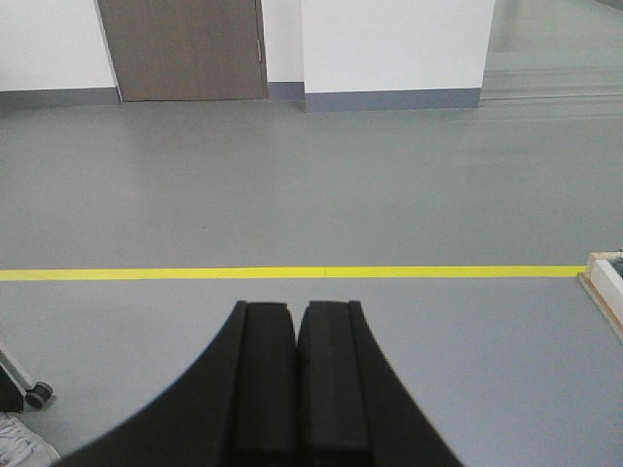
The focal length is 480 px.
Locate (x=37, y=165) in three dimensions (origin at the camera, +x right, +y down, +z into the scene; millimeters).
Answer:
(-1239, -220, 2287)

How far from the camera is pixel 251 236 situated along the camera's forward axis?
66.87 inches

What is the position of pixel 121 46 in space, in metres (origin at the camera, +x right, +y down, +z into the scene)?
(-1.039, -0.968, 2.812)

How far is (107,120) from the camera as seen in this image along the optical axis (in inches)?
108.91

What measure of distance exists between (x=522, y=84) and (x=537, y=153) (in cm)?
78.9

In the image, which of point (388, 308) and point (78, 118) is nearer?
point (388, 308)

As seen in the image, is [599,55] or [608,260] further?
[599,55]

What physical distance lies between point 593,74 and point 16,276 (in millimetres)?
2949

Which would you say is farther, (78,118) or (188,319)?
(78,118)

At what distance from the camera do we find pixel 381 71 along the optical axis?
8.431 feet

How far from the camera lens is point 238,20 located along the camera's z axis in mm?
2707

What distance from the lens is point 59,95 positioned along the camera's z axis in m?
2.974

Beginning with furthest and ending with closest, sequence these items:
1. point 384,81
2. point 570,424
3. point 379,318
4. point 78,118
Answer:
point 78,118 → point 384,81 → point 379,318 → point 570,424

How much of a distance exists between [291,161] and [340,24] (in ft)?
2.646

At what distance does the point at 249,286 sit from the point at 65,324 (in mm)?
528

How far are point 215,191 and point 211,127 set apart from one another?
28.22 inches

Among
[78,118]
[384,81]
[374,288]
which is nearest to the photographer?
[374,288]

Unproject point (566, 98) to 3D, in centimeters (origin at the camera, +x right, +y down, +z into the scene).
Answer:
(145.0, -62.2, 264.2)

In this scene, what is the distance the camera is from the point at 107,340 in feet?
4.312

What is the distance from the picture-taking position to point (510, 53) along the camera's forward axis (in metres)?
2.637

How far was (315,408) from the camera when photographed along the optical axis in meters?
0.089

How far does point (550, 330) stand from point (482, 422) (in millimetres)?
364

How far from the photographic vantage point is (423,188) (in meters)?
1.926
